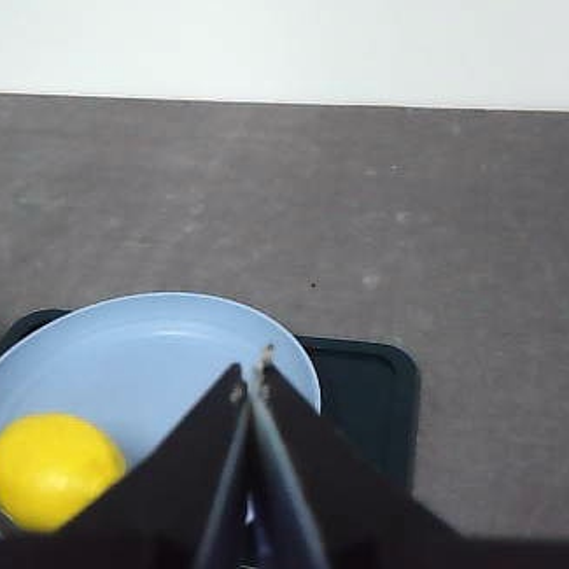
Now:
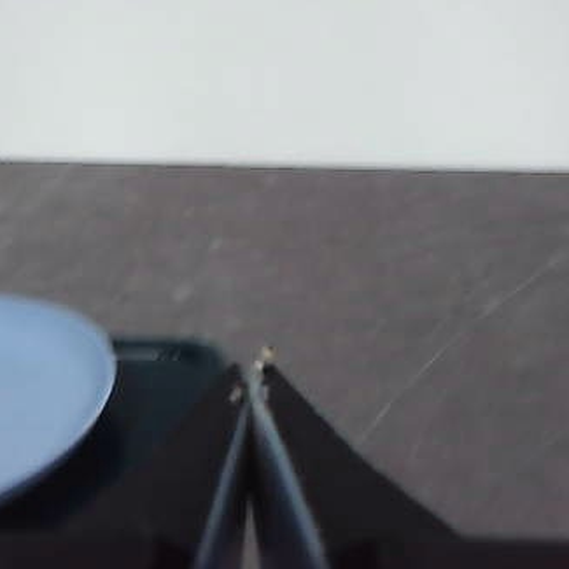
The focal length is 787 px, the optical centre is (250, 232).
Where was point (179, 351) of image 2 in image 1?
[374, 354]
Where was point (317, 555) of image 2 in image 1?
on the gripper
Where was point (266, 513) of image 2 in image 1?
on the gripper
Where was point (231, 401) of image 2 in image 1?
on the gripper
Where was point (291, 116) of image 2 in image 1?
[480, 57]
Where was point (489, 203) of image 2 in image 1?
out of view
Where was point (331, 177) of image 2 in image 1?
[521, 126]
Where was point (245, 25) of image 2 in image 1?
out of view
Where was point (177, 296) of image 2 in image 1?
[367, 282]
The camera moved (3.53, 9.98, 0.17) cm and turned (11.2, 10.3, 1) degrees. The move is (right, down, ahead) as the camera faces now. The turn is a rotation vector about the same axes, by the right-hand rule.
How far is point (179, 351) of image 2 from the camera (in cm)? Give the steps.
Match in image 1: (374, 354)
Lens distortion: small
With the camera's turn undone = (374, 354) rotated by (-11.2, -10.3, -1) degrees = (237, 515)
Shift in y = 515 - 351 = 164 px
Pixels from centre = 515 - 232 = 283 px
Depth = (focal length · move down - pixels from centre · move ahead) / shift = (787 · 9.98 - 283 · 0.17) / 164 = (7854.26 - 48.11) / 164 = 7806.15 / 164 = 47.6 cm
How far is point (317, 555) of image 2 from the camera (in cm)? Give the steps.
Match in image 1: it moves with the camera, so can't triangulate
Depth by eye ≈ 7.9 cm
